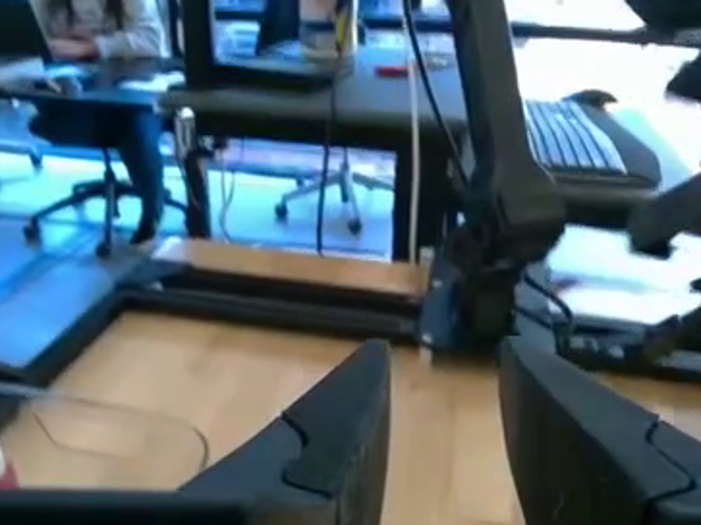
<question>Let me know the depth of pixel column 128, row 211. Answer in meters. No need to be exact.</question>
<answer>~2.67 m</answer>
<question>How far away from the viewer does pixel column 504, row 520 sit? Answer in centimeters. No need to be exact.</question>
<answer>~42 cm</answer>
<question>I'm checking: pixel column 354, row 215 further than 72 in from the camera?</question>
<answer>yes</answer>
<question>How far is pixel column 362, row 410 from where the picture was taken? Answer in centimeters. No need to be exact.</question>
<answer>~8 cm</answer>
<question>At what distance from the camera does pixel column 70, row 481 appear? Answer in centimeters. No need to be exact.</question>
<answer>~44 cm</answer>
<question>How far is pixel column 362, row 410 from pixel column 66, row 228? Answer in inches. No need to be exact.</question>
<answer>~110 in</answer>
